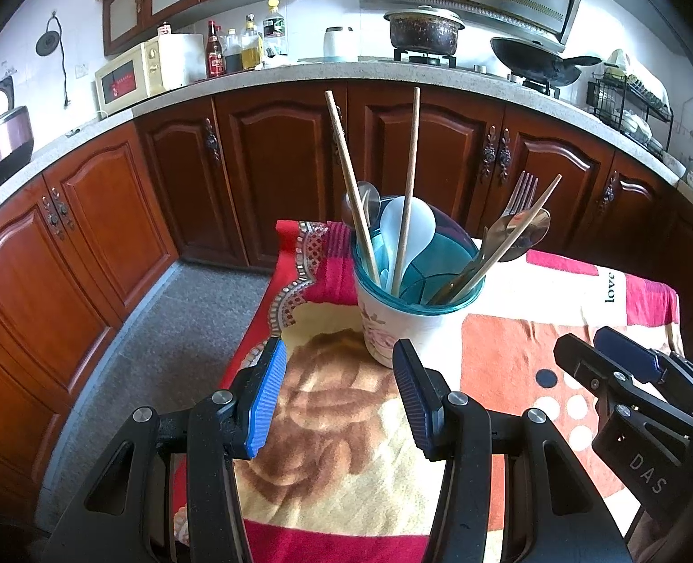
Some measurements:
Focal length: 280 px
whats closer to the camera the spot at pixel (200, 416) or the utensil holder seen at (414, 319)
spot at pixel (200, 416)
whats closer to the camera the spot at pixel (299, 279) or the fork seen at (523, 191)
fork seen at (523, 191)
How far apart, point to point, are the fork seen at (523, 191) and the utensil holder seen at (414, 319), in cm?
14.6
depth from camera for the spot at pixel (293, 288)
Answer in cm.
38.1
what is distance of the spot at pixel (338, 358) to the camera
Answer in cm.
29.9
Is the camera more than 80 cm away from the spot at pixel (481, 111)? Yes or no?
no
